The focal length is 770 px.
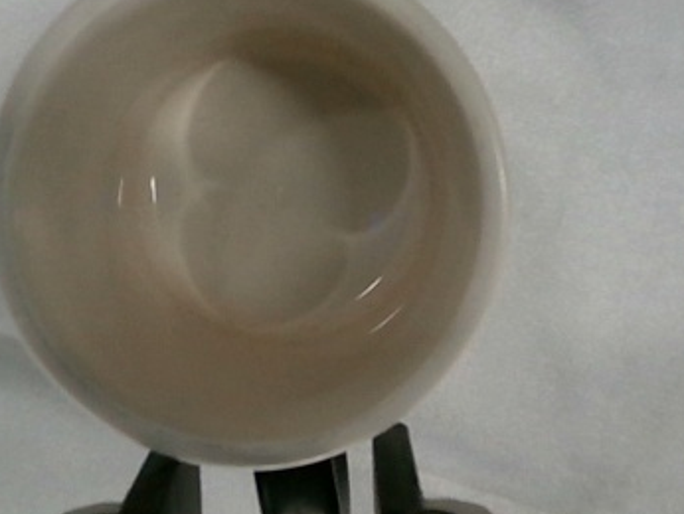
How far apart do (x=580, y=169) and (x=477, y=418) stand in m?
0.08

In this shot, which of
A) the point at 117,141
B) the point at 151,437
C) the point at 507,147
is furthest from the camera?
the point at 507,147

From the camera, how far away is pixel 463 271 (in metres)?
0.19

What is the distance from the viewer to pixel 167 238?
7.09 inches

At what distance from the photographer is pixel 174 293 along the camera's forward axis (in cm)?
17.8

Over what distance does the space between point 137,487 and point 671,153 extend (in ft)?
0.59

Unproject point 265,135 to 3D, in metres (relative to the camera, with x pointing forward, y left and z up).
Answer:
(0.183, 0.019, 0.030)

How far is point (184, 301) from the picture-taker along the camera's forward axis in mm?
179

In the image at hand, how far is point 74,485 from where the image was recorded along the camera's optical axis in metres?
0.26

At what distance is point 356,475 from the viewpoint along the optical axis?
0.25 m

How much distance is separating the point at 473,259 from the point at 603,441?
9.7 centimetres

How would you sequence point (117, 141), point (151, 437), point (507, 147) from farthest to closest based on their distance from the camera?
point (507, 147) → point (117, 141) → point (151, 437)

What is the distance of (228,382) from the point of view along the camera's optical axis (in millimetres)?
155

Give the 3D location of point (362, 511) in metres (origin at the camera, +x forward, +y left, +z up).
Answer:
(0.250, -0.006, -0.080)

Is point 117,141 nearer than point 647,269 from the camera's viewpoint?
Yes

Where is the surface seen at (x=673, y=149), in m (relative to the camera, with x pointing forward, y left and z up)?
(0.231, -0.101, 0.033)

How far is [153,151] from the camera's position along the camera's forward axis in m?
0.17

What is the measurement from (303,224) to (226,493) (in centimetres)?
10.8

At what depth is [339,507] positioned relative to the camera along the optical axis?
0.537 feet

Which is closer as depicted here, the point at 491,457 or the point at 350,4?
the point at 350,4

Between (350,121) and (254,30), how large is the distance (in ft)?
0.12

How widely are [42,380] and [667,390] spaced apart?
0.20 m
